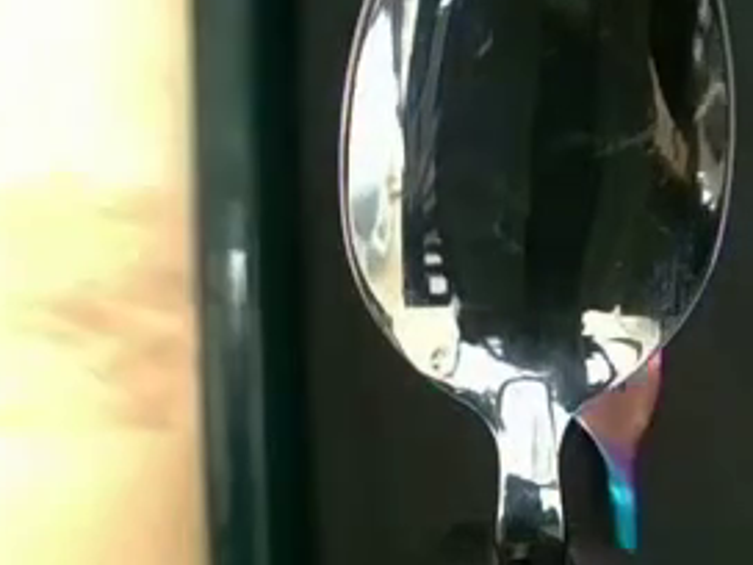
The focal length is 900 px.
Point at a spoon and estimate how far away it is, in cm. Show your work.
Pixel: (538, 98)
Edge pixels: (358, 282), (701, 282)
Span in pixels = 701 - 358 = 343 px
Real span ~ 3.8 cm
Depth = focal length * real span / span in pixels = 900 * 3.8 / 343 = 10.0 cm
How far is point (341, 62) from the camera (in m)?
0.159
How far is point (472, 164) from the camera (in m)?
0.095
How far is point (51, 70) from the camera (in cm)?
15.9
